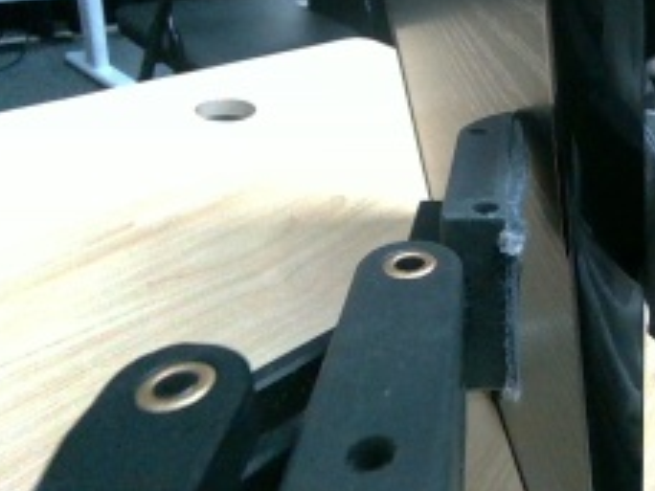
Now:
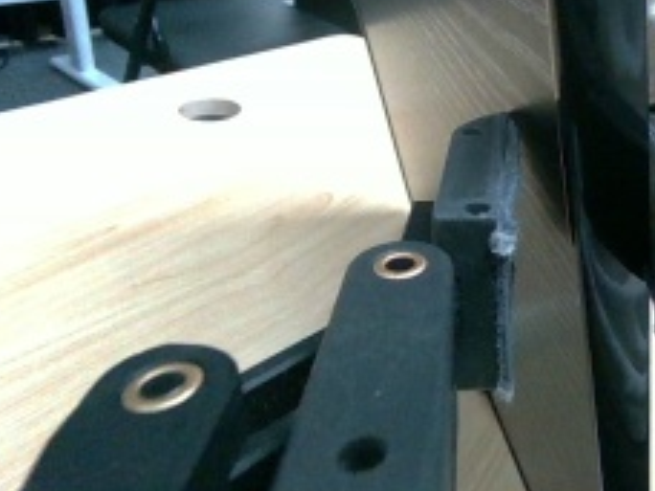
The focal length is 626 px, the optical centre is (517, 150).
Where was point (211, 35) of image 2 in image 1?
[225, 35]
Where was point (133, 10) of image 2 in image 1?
[150, 8]
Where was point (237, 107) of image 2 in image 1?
[251, 108]
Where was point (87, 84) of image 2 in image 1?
[102, 81]
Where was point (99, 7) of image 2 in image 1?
[115, 4]
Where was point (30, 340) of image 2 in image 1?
[47, 334]
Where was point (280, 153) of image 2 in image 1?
[294, 155]
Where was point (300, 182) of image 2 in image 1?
[314, 184]
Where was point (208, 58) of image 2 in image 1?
[222, 58]
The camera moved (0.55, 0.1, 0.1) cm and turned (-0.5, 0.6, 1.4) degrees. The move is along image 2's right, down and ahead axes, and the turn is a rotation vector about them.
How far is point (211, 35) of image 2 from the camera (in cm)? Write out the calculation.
Match in image 1: (225, 35)
Lens distortion: small
With the camera's turn undone = (225, 35) rotated by (0.5, -0.6, -1.4) degrees = (214, 36)
Disparity in x = 214 - 211 = 3 px, too small to triangulate
Depth by eye ≈ 110.2 cm
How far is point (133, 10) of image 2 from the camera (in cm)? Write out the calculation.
Match in image 1: (150, 8)
Lens distortion: small
With the camera's turn undone = (150, 8) rotated by (0.5, -0.6, -1.4) degrees = (137, 11)
Disparity in x = 137 - 133 = 4 px, too small to triangulate
Depth by eye ≈ 113.0 cm
